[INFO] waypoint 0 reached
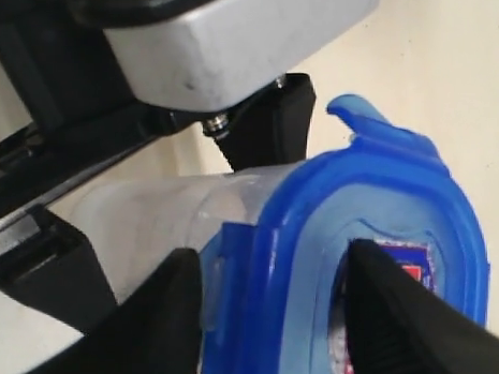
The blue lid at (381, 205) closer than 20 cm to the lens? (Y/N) Y.
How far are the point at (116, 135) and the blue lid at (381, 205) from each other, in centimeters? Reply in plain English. It comes to 6.4 cm.
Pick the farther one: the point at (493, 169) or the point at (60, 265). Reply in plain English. The point at (493, 169), by depth.
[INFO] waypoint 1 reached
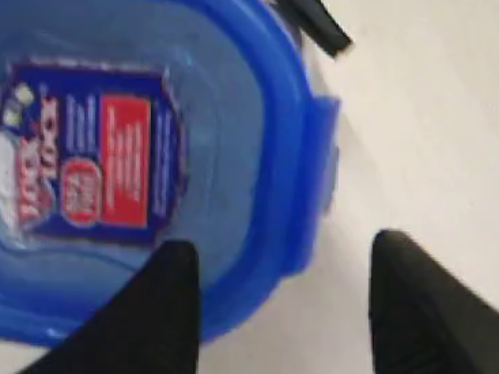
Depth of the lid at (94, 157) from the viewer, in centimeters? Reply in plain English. It's about 12.9 cm away.
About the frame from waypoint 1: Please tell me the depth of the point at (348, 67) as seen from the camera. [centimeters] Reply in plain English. It's 30.2 cm away.
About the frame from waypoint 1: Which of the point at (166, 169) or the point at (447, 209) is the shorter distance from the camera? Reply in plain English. That's the point at (166, 169).
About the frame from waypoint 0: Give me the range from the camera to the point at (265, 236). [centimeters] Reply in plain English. Its depth is about 10.8 cm.
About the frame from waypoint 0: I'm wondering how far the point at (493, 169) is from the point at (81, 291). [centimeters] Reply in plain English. That's roughly 33.8 cm.
